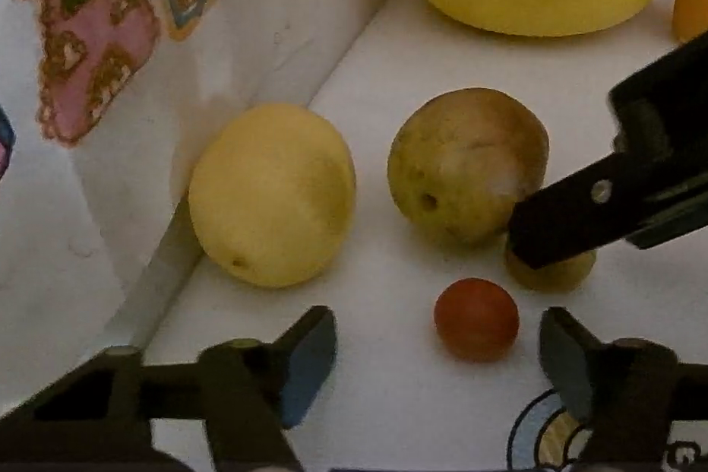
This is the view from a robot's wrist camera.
> the yellow lemon seen at <273, 187> broader than 11 centimeters
No.
> Depth of the brownish-green fruit seen at <472, 153> from the viewer?
About 17.0 centimeters.
